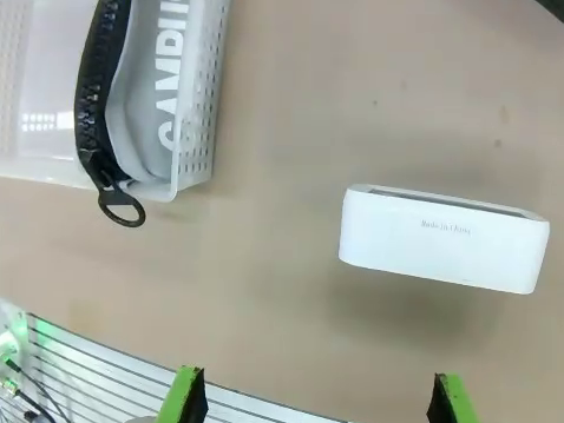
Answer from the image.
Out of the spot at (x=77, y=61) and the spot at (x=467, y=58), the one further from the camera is the spot at (x=77, y=61).
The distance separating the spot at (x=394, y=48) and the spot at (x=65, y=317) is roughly 47.7 centimetres.
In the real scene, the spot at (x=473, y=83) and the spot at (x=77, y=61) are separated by 38.6 centimetres, point to point.
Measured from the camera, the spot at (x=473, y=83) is 27.9 centimetres away.
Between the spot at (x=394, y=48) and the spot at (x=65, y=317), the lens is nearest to the spot at (x=394, y=48).
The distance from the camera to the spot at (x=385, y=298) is 32.9 centimetres.
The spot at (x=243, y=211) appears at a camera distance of 36.5 centimetres.
